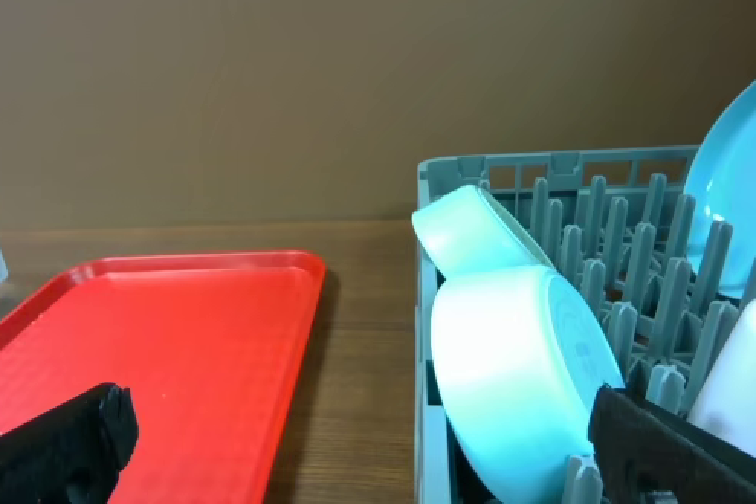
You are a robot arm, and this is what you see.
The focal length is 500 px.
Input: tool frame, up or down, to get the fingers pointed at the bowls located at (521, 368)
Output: down
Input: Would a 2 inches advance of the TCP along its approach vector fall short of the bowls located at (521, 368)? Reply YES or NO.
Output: YES
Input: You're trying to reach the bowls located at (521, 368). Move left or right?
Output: right
